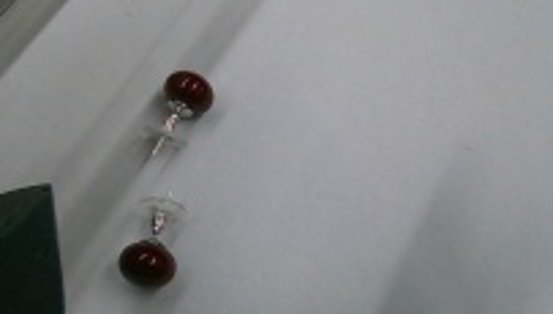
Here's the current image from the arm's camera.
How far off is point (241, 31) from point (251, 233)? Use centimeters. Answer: 5.2 cm
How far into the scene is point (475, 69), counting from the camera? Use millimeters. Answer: 153 mm
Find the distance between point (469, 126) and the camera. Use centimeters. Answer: 14.6 cm
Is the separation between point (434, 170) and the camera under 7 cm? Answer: No
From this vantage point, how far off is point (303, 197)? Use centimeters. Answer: 13.5 cm
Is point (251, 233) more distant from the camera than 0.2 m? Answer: No
